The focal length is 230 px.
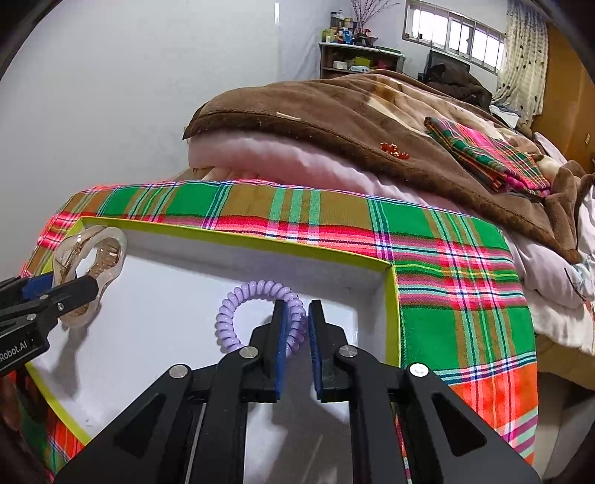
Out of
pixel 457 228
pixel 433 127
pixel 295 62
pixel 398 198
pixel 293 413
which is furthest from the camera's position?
pixel 295 62

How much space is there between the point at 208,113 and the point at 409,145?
1.237 feet

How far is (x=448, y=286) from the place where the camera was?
143mm

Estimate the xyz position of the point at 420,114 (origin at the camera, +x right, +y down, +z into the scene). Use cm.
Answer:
(36.7, -39.9, 51.4)

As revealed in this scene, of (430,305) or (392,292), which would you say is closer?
(392,292)

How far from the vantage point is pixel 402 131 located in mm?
385

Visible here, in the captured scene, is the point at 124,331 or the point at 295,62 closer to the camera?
the point at 124,331

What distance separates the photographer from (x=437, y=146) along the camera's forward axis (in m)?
0.378

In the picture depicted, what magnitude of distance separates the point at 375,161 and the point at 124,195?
0.331 metres

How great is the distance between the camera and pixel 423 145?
0.364 m

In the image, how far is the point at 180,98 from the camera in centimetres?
77.7

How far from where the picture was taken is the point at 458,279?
0.146 meters

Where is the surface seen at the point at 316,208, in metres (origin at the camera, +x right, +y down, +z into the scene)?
(0.018, -0.035, 0.189)

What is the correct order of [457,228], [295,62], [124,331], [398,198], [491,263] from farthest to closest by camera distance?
1. [295,62]
2. [398,198]
3. [457,228]
4. [491,263]
5. [124,331]

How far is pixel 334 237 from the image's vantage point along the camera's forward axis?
0.559 feet

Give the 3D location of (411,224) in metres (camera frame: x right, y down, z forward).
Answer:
(0.100, -0.023, 0.181)

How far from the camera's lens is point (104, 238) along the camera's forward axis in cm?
13.4

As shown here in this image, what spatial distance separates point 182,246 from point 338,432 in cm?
15.0

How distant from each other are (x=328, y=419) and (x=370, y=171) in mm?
296

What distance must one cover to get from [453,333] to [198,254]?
0.600 feet

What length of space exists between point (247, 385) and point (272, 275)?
3.34 inches

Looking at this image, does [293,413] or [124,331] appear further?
[124,331]

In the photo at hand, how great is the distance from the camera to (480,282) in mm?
143
